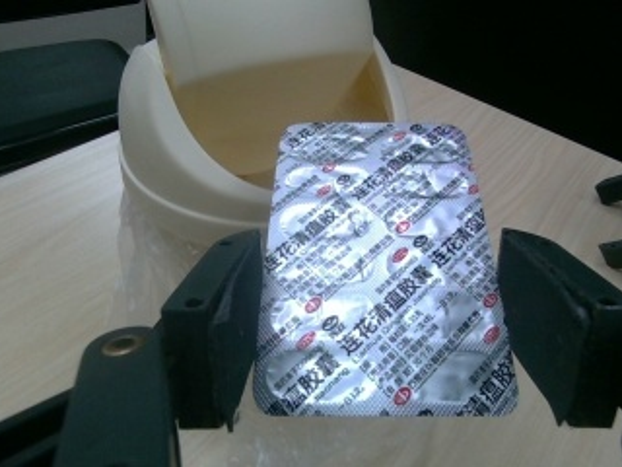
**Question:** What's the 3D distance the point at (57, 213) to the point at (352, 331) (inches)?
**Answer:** 13.5 inches

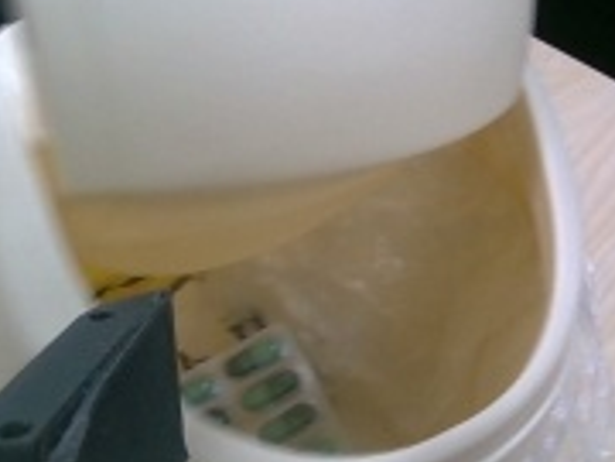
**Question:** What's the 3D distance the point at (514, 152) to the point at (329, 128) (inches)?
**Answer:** 2.7 inches

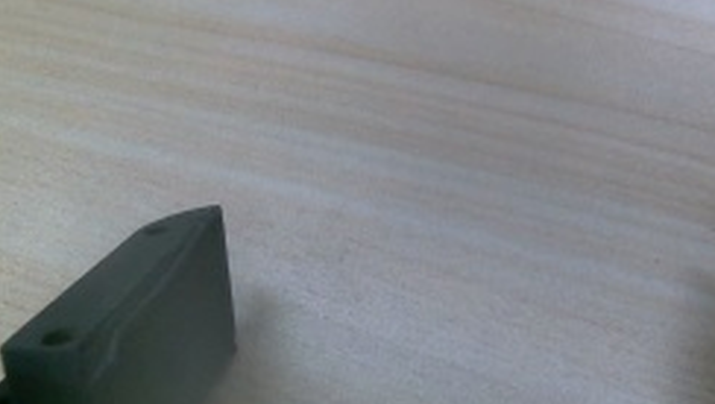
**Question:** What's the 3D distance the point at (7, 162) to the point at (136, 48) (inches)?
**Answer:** 1.3 inches

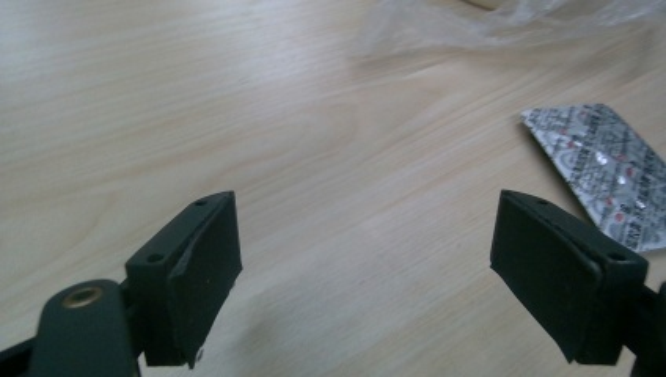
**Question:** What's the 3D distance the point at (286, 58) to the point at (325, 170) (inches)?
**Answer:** 3.4 inches

